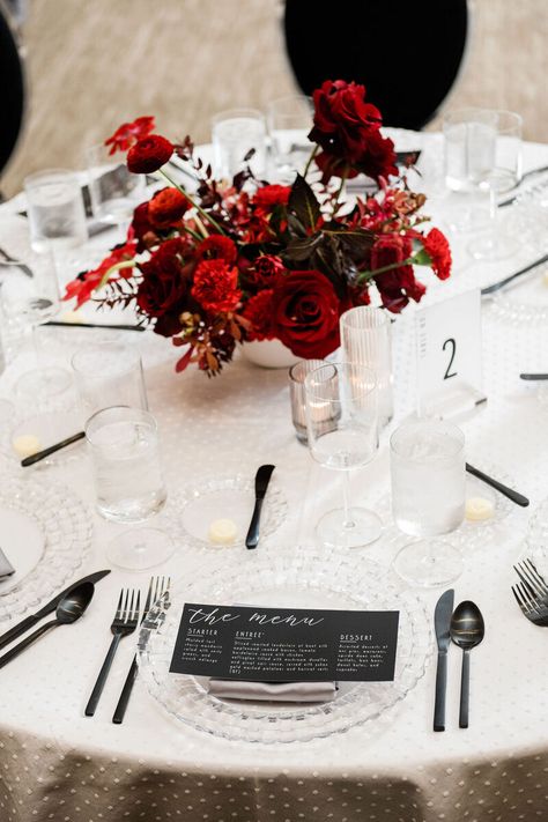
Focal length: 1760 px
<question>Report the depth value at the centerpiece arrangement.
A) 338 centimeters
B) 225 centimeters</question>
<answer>B</answer>
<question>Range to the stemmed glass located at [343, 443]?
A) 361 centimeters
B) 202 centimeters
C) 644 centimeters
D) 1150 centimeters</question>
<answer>B</answer>
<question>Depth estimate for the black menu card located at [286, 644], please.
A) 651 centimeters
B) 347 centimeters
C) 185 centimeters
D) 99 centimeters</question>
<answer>C</answer>
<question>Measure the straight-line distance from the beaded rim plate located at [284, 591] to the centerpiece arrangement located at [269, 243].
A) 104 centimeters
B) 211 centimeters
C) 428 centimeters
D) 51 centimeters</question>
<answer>D</answer>
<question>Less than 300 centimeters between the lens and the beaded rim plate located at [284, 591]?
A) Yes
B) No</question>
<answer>A</answer>
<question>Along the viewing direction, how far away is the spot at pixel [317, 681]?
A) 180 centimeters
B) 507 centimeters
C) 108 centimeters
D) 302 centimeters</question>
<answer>A</answer>
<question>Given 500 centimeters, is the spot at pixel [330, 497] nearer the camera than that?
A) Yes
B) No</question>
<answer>A</answer>
